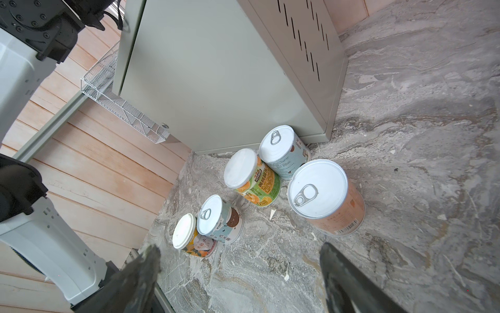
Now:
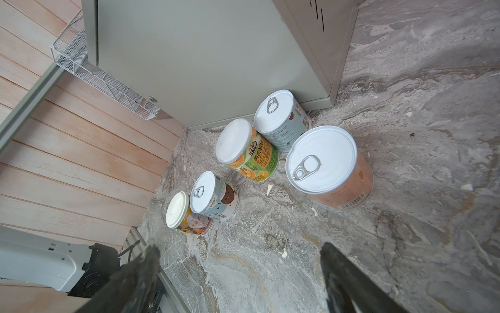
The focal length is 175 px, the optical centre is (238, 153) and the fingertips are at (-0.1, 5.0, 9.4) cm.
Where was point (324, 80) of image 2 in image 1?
[319, 118]
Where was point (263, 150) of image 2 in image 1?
[267, 178]
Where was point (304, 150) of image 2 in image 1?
[303, 179]
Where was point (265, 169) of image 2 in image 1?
[268, 195]
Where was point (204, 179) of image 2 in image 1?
[211, 202]
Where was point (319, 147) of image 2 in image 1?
[316, 177]
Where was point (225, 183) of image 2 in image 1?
[231, 207]
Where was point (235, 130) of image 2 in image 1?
[242, 158]
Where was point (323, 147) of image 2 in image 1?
[320, 178]
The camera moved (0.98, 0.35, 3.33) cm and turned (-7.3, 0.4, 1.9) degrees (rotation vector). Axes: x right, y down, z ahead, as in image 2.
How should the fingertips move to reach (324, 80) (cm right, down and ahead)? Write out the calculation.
Same point in image 1: (319, 118)
Lens distortion: small, but non-square pixels can throw off triangulation
Depth: about 25.1 cm
Right of the camera: about 12.4 cm
Down from the camera: about -9.9 cm
From the fingertips = (right, down, depth) - fingertips = (12.4, -9.9, 25.1) - (-0.1, 5.0, 9.4) = (12.5, -14.9, 15.7) cm
Between the fingers? no
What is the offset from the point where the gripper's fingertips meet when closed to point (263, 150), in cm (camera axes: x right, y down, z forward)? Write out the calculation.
Same point in image 1: (267, 178)
Lens distortion: small
With the camera's turn undone = (267, 178) rotated by (7.3, -0.4, -1.9) degrees = (266, 155)
Parallax in y = 155 - 150 = 5 px, too small to triangulate
Depth: about 28.0 cm
Right of the camera = (x - centre x) * depth / focal length = (263 - 238) * 28.0 / 175 = 4.0 cm
Down from the camera = (y - centre y) * depth / focal length = (150 - 153) * 28.0 / 175 = -0.5 cm
From the fingertips = (right, down, depth) - fingertips = (4.0, -0.5, 28.0) - (-0.1, 5.0, 9.4) = (4.1, -5.5, 18.6) cm
Between the fingers? no
